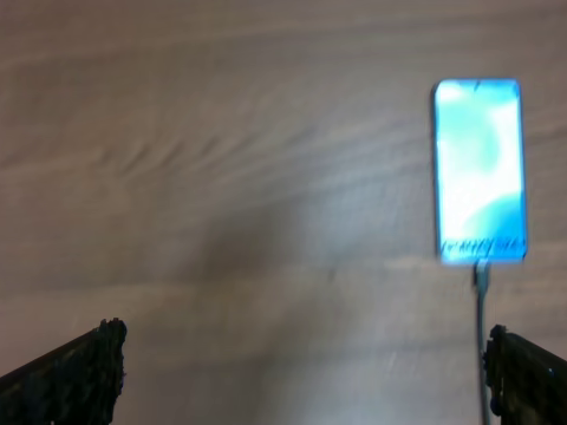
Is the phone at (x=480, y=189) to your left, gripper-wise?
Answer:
No.
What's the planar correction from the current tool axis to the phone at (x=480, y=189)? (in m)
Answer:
right 0.147 and down 0.054
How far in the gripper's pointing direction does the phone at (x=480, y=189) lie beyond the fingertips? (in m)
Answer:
0.234
